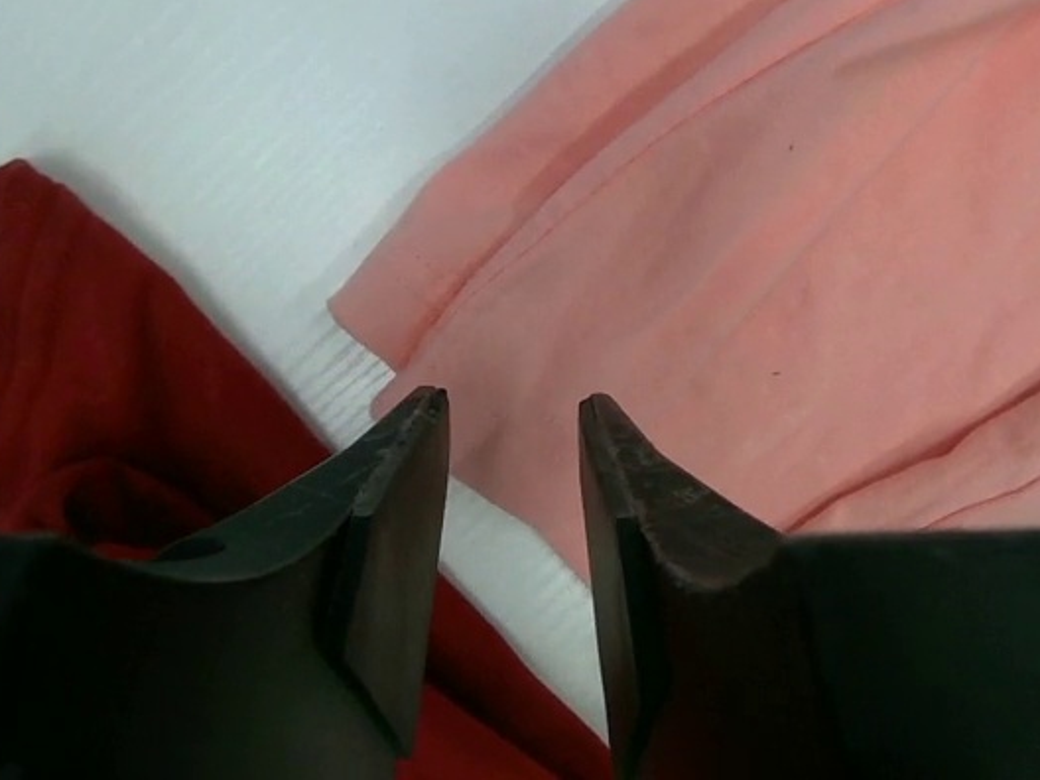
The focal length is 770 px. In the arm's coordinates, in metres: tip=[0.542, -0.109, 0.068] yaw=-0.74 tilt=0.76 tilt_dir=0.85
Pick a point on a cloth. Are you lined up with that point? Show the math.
Cloth: at (828, 209)
Where the gripper would land if it went straight down: (521, 368)
Offset right in the image ≈ 0.072 m
Offset up in the image ≈ 0.036 m
Image right, in the arm's axes = (cos(yaw), sin(yaw)) = (cos(-0.74), sin(-0.74)) = (0.738, -0.674)
Image up, in the arm's axes = (-sin(yaw), cos(yaw)) = (0.674, 0.738)
Move = offset right · image right + offset up · image up = 0.072 · (0.738, -0.674) + 0.036 · (0.674, 0.738) = (0.077, -0.022) m
Goal = tip + move = (0.542, -0.109) + (0.077, -0.022) = (0.619, -0.131) m
Distance to move = √(0.077² + (-0.022)²) = 0.080 m
Lined up (within 0.02 m)? 0.080 ≥ 0.02, so no
